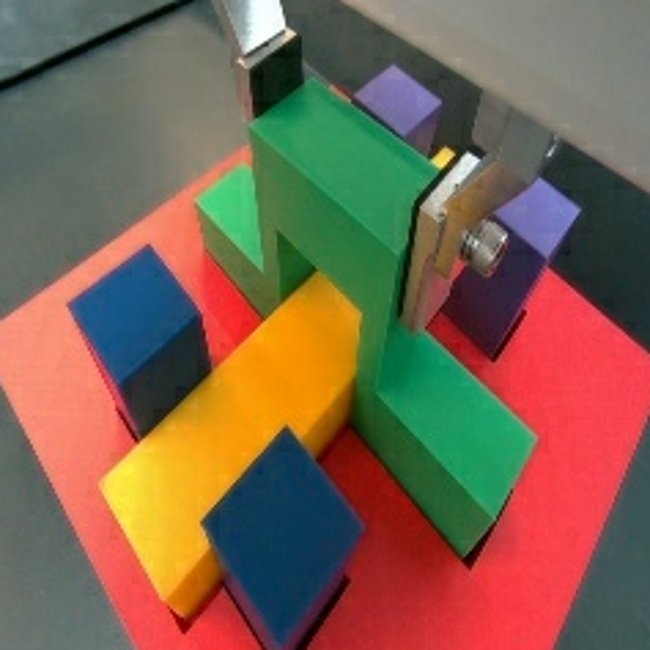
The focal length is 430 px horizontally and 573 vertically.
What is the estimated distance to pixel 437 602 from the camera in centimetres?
15.6

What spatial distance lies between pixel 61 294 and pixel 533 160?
0.201 m

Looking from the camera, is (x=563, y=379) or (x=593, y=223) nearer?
(x=563, y=379)

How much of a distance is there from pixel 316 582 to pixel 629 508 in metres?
0.219

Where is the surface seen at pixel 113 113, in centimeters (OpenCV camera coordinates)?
(-16.9, -12.7, 33.7)

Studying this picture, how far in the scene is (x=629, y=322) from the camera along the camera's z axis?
0.279 metres

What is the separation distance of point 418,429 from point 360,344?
0.030 meters

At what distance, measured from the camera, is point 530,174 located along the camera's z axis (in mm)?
87

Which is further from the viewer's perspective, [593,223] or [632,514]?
[593,223]

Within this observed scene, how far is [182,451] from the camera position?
0.470 feet

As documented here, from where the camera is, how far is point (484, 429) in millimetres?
150

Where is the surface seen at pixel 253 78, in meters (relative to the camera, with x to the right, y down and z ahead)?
(-0.022, -0.058, 0.133)

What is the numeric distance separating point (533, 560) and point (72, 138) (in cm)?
35.9

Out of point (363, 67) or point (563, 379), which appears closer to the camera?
point (563, 379)

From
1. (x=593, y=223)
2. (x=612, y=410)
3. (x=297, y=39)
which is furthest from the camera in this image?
(x=593, y=223)

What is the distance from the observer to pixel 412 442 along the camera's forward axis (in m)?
0.152

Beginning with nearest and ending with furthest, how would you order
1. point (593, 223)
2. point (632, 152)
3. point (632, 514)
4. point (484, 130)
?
point (632, 152) < point (484, 130) < point (632, 514) < point (593, 223)

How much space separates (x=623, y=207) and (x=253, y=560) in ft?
0.877

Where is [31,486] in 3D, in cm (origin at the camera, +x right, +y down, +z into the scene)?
(-14.7, 6.1, 21.2)

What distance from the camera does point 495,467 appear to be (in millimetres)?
144

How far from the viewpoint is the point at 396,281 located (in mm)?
120

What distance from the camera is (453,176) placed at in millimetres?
107

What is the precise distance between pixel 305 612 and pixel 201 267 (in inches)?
5.66
